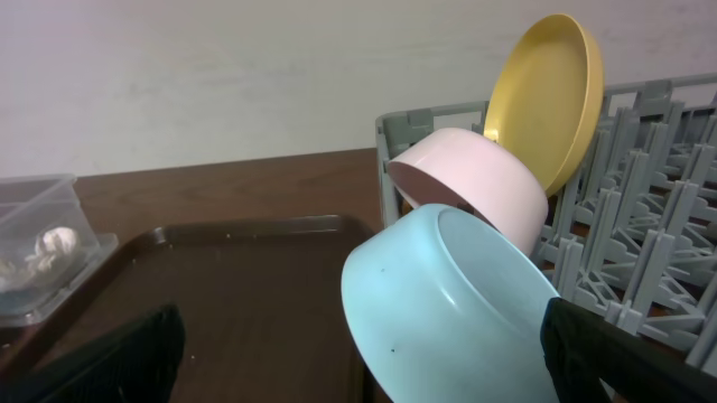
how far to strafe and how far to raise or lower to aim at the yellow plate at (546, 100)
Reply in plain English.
182 mm to the right and 14 mm up to line up with the yellow plate.
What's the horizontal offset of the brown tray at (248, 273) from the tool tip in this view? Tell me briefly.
112 mm to the left.
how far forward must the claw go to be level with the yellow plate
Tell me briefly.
Looks like 285 mm.
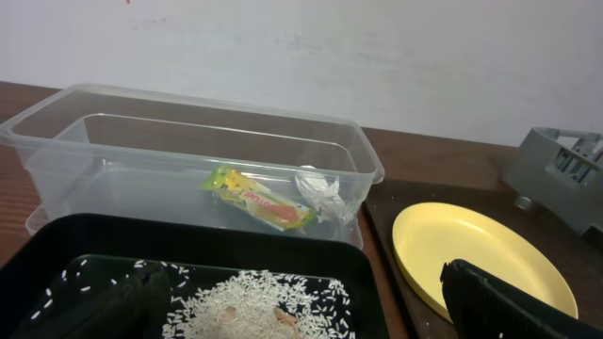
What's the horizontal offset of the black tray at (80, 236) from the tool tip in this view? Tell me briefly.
189 mm to the left.
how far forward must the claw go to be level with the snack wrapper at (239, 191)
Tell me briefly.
Looks like 162 mm.
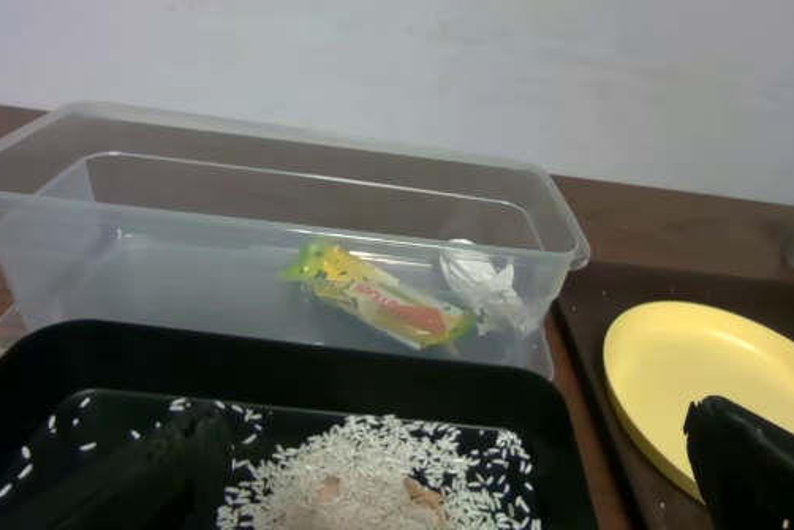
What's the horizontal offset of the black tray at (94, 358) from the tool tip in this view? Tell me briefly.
183 mm to the left.
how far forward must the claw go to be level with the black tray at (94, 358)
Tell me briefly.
Looks like 136 mm.
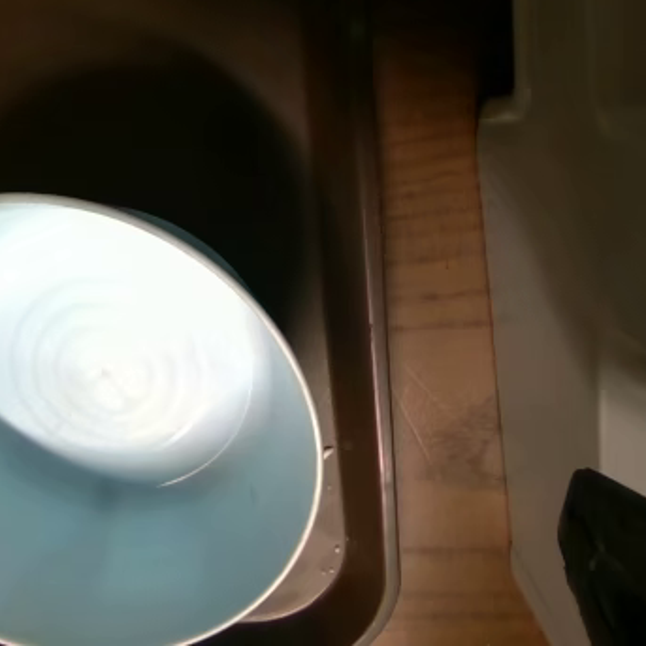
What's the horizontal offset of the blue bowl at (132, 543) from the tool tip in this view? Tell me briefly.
33 mm to the left.
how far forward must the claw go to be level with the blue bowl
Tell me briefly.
Looks like 60 mm.
